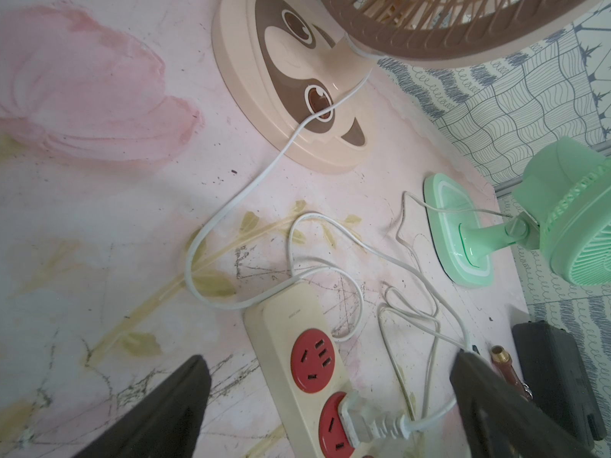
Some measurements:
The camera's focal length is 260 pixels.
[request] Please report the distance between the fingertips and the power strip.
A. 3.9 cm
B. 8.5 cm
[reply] B
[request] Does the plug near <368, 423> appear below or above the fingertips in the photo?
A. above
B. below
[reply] B
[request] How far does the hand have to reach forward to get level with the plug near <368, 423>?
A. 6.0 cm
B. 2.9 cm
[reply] B
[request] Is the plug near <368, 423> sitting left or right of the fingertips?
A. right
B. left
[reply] A
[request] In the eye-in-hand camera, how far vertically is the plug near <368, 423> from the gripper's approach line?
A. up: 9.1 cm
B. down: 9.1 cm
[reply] B
